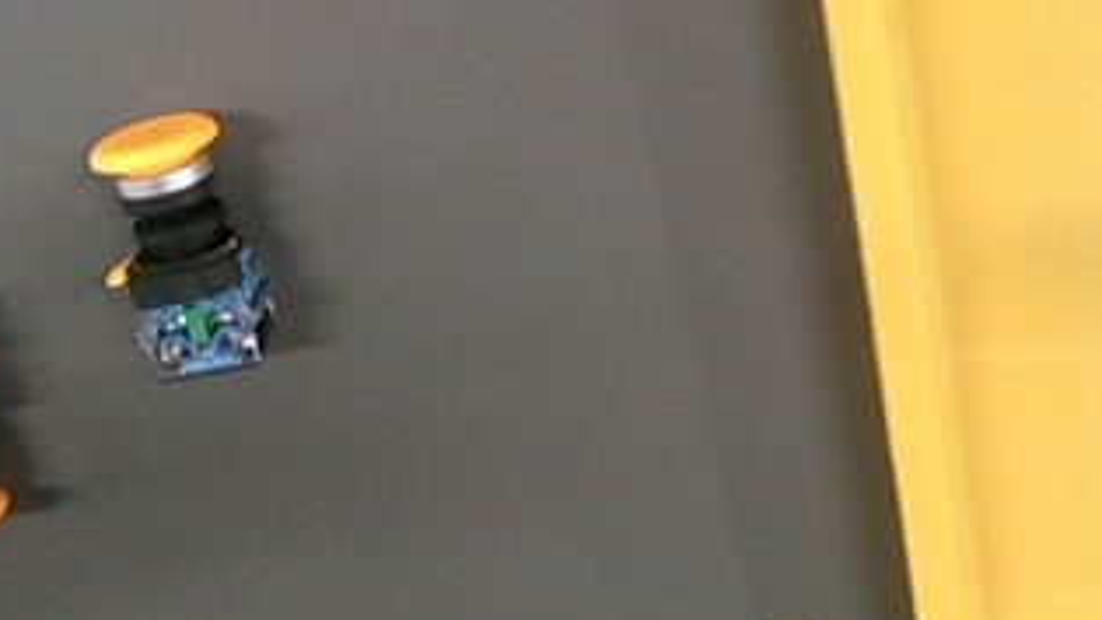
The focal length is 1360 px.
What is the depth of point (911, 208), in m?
0.379
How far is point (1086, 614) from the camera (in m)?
0.443
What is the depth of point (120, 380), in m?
0.454
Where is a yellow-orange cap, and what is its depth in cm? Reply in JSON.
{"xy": [148, 148], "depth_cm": 40.0}
